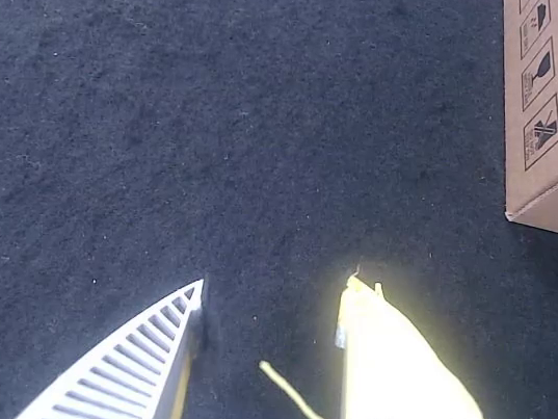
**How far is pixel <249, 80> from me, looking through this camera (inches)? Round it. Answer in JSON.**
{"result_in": 9}

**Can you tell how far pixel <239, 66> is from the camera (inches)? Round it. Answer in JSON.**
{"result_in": 9}

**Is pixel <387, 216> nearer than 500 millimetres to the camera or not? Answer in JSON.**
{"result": true}

